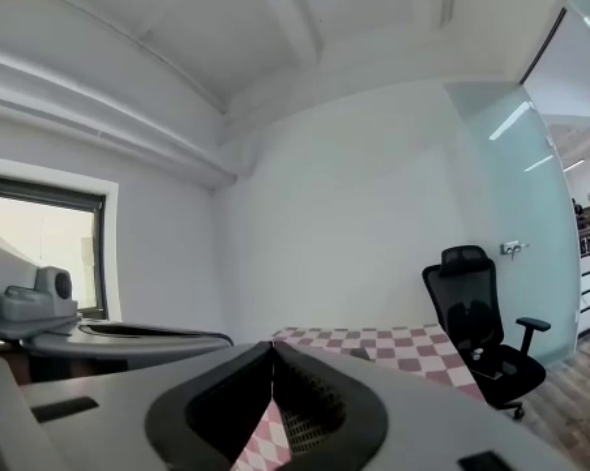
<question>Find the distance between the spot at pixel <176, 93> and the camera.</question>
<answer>approximately 1.54 m</answer>
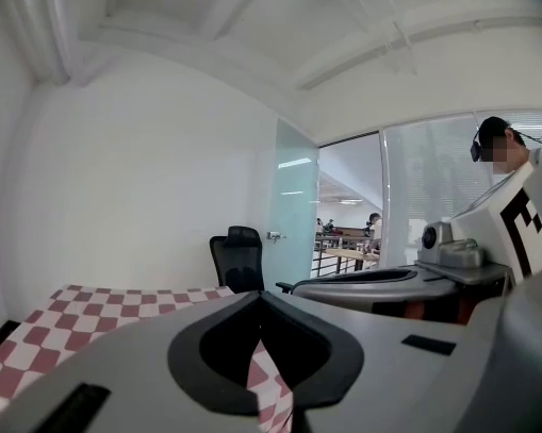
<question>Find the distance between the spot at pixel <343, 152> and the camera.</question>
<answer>approximately 2.36 m</answer>
